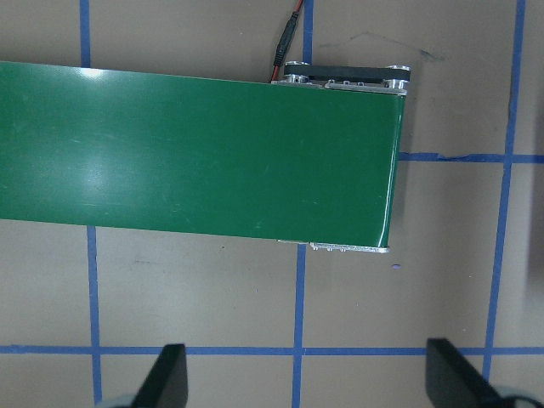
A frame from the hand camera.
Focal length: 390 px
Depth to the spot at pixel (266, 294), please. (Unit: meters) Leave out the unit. 0.471
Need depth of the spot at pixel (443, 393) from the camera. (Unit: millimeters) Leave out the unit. 131
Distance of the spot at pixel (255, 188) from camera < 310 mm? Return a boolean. False
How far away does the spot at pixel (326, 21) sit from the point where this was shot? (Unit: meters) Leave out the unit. 0.430
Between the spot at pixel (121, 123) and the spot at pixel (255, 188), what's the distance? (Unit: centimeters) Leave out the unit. 14.2
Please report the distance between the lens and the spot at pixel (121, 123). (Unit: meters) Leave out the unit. 0.375
